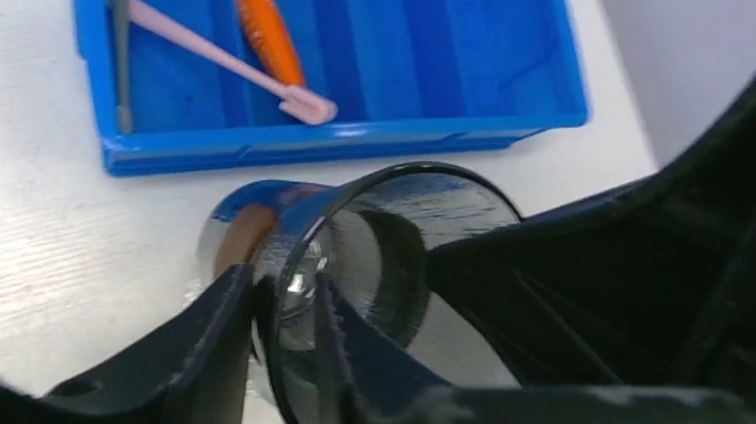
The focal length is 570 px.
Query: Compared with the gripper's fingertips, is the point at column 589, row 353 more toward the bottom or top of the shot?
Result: The point at column 589, row 353 is closer to the bottom edge than the gripper's fingertips.
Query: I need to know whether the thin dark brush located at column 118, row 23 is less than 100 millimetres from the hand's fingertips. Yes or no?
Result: No.
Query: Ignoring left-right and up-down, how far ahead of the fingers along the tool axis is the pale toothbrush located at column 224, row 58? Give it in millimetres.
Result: Approximately 214 millimetres.
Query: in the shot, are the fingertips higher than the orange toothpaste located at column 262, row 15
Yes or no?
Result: No.
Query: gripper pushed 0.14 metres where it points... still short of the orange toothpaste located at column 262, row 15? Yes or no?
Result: Yes.
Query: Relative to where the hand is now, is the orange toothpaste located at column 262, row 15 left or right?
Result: left
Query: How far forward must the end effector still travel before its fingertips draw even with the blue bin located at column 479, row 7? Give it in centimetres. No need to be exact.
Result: About 38 centimetres.
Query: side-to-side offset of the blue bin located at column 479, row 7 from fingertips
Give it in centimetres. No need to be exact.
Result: For the blue bin located at column 479, row 7: 16 centimetres right.
